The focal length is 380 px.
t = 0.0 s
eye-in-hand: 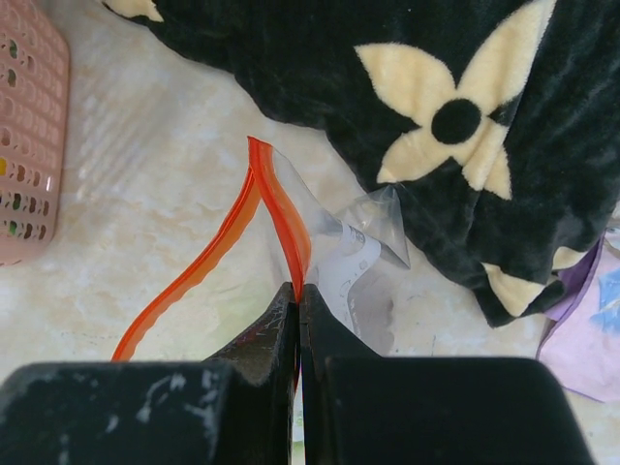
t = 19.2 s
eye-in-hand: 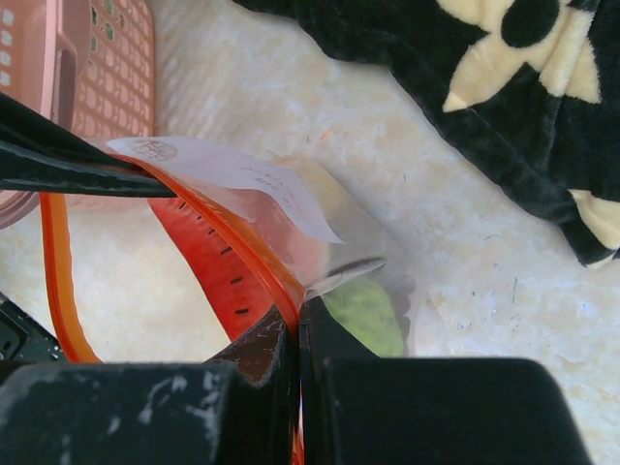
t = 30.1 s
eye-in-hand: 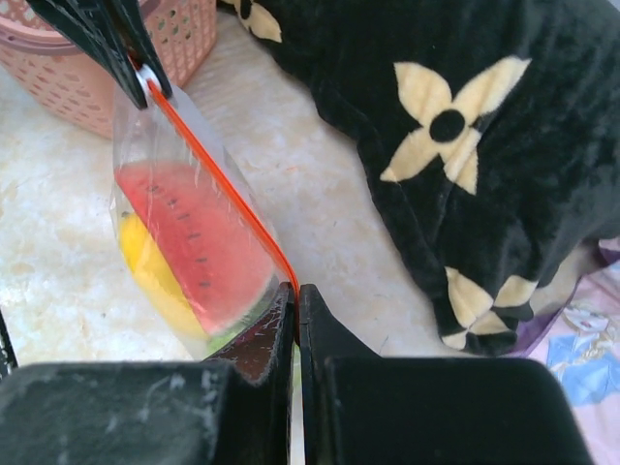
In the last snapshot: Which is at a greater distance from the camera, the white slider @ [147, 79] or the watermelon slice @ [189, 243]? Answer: Looks like the watermelon slice.
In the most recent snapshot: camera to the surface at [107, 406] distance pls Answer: Looks like 3.1 centimetres.
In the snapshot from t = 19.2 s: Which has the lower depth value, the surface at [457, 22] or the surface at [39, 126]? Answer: The surface at [39, 126], I think.
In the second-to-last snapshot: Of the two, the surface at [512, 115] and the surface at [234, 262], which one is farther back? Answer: Looks like the surface at [512, 115].
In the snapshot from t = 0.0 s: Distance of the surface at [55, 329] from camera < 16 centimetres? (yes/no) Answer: no
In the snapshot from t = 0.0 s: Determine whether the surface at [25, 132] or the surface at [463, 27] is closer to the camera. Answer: Going with the surface at [463, 27].
